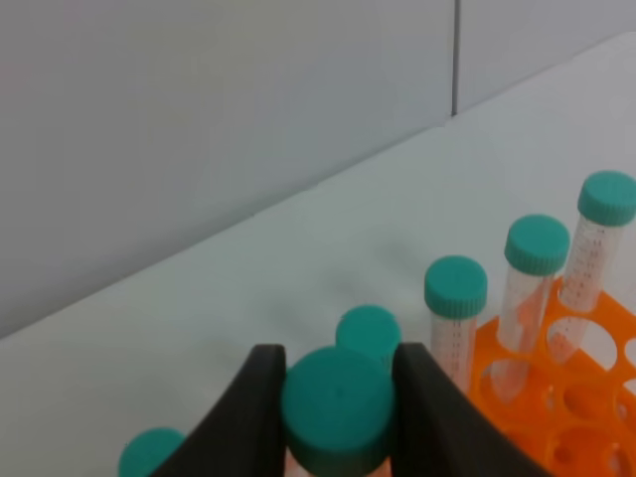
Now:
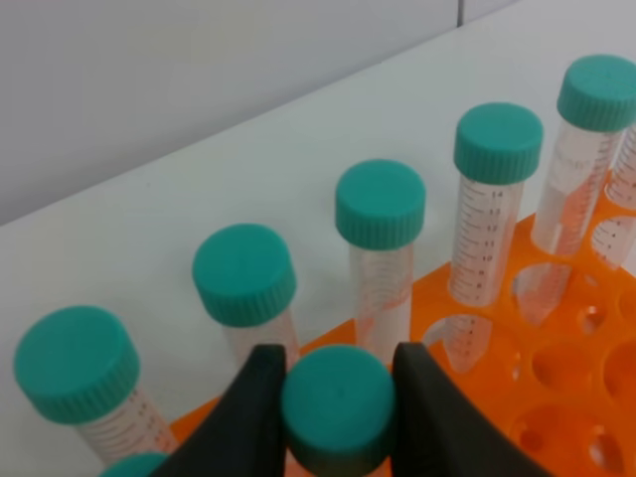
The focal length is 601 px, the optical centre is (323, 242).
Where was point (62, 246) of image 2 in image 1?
[112, 327]
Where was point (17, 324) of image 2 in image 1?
[78, 398]
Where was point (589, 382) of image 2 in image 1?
[540, 458]
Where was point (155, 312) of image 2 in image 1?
[192, 386]
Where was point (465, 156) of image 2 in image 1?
[431, 298]
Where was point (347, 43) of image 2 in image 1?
[351, 138]
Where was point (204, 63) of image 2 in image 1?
[230, 166]
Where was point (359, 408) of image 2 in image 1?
moved
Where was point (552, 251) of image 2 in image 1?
[513, 348]
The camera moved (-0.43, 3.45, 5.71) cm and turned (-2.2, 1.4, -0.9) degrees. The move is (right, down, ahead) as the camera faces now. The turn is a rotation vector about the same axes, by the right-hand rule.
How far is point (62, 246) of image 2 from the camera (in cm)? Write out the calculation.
Same point in image 1: (112, 327)
Lens distortion: small
Without the rotation = (112, 327) rotated by (2.2, -1.4, 0.9) degrees = (95, 301)
Shift in y = 301 - 246 = 55 px
Pixels from centre = 301 - 242 = 59 px
Depth = (focal length * move down - pixels from centre * move ahead) / shift = (601 * 3.45 - 59 * 5.71) / 55 = (2073.45 - 336.89) / 55 = 1736.56 / 55 = 31.6 cm
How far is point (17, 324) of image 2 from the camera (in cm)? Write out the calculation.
Same point in image 1: (78, 398)
Lens distortion: small
Without the rotation = (78, 398) rotated by (2.2, -1.4, 0.9) degrees = (61, 371)
Shift in y = 371 - 324 = 47 px
Pixels from centre = 371 - 242 = 129 px
Depth = (focal length * move down - pixels from centre * move ahead) / shift = (601 * 3.45 - 129 * 5.71) / 47 = (2073.45 - 736.59) / 47 = 1336.86 / 47 = 28.4 cm
